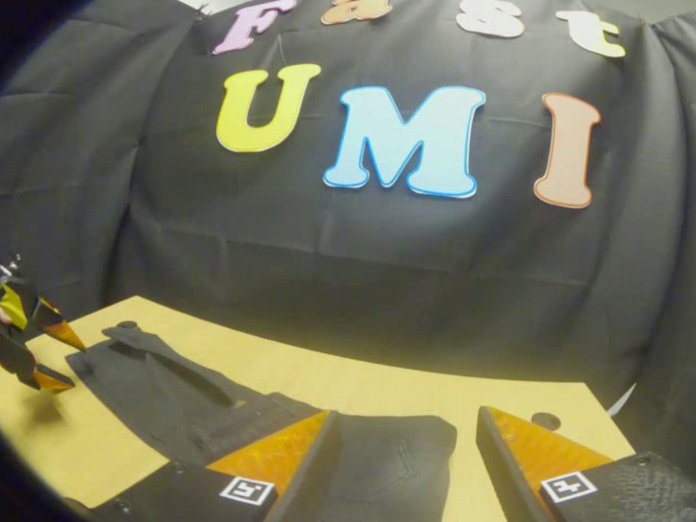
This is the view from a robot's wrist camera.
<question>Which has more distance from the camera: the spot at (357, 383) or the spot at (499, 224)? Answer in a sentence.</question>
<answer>Of the two, the spot at (499, 224) and the spot at (357, 383), the farther is the spot at (499, 224).</answer>
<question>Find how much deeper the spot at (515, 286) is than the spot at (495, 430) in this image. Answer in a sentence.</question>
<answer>The spot at (515, 286) is farther from the camera than the spot at (495, 430) by 456 millimeters.</answer>
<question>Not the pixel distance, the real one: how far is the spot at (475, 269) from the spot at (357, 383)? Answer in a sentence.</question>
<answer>The vector from the spot at (475, 269) to the spot at (357, 383) has a length of 342 millimeters.</answer>
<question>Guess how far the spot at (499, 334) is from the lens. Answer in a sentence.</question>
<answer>The depth at the spot at (499, 334) is 576 millimeters.</answer>
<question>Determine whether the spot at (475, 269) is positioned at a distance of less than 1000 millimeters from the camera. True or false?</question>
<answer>True</answer>
